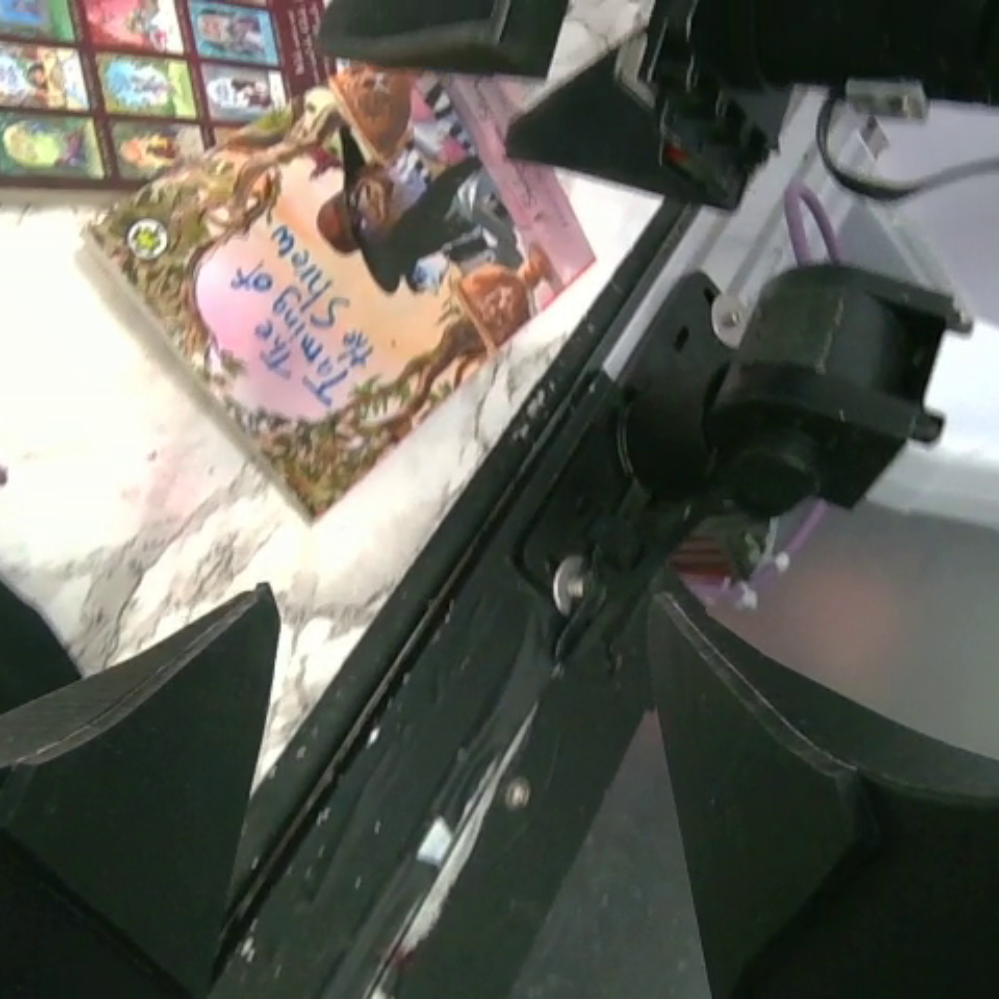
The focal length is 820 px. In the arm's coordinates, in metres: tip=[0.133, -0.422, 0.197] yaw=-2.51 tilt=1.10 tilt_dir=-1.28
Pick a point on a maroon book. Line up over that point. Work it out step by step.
Maroon book: at (78, 94)
Spot straight below the gripper: (211, 611)
Gap right in the image ≈ -0.056 m
Gap up in the image ≈ 0.176 m
Image right, in the arm's axes = (cos(yaw), sin(yaw)) = (cos(-2.51), sin(-2.51)) = (-0.807, -0.590)
Image up, in the arm's axes = (-sin(yaw), cos(yaw)) = (0.590, -0.807)
Move = gap right × image right + gap up × image up = -0.056 × (-0.807, -0.590) + 0.176 × (0.590, -0.807) = (0.149, -0.109) m
Target = tip + move = (0.133, -0.422) + (0.149, -0.109) = (0.282, -0.531) m
Distance to move = √(0.149² + (-0.109)²) = 0.185 m
Lined up already (within 0.02 m)? 0.185 ≥ 0.02, so no
